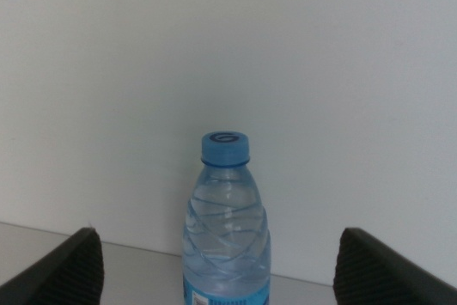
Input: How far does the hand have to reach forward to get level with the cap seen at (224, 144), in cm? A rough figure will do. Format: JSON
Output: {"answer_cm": 16}
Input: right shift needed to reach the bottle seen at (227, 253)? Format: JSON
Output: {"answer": true}
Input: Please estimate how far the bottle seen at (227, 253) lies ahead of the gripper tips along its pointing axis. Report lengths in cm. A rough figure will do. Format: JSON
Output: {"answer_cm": 13}
